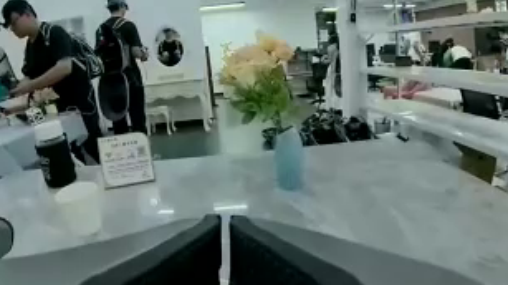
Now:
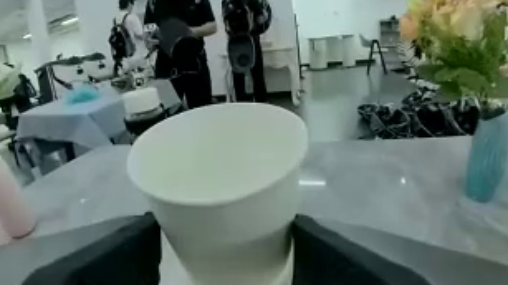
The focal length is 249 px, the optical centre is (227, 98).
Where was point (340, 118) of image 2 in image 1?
[248, 141]
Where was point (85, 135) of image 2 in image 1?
out of view
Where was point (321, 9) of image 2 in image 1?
[233, 41]
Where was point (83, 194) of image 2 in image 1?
[4, 206]
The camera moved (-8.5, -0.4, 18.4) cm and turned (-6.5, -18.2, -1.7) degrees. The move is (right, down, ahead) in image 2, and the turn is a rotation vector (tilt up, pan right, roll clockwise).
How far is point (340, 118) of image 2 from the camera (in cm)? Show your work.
In image 1: (248, 141)
Lens distortion: small
Without the rotation = (248, 141) rotated by (6.5, 18.2, 1.7) degrees = (331, 116)
Shift in x = 331 − 340 = -9 px, too small to triangulate
Depth by eye ≈ 255.0 cm
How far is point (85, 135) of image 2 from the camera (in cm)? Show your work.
In image 1: out of view, so can't triangulate
Depth by eye ≈ 106.7 cm
